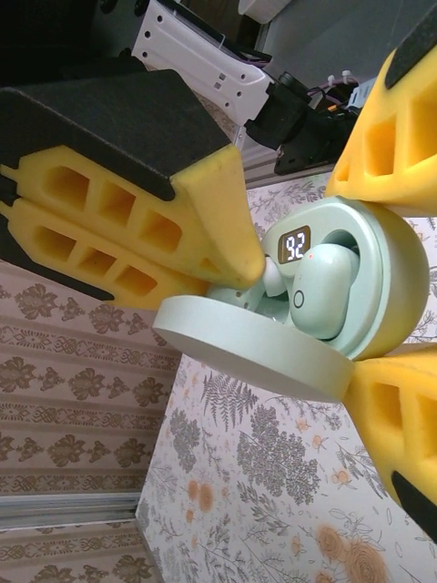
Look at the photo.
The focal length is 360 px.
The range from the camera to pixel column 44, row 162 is 0.077 meters.
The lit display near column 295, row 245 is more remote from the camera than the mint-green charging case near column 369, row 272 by 0.025 meters.
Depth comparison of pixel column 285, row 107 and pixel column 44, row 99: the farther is pixel column 285, row 107.
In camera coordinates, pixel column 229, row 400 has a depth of 0.571 meters.
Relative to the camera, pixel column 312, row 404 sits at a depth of 0.433 meters.
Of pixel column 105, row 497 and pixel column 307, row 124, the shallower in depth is pixel column 307, row 124.
